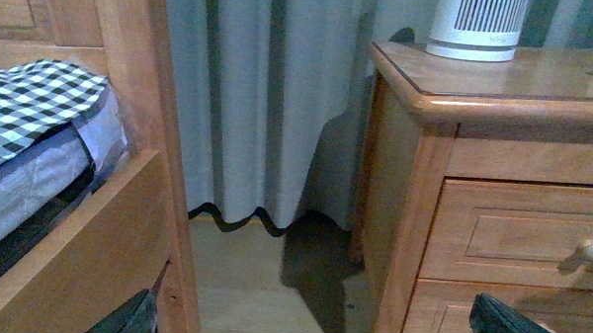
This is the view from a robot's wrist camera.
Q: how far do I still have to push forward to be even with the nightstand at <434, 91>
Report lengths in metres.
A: 0.330m
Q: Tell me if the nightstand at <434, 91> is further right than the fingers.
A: Yep
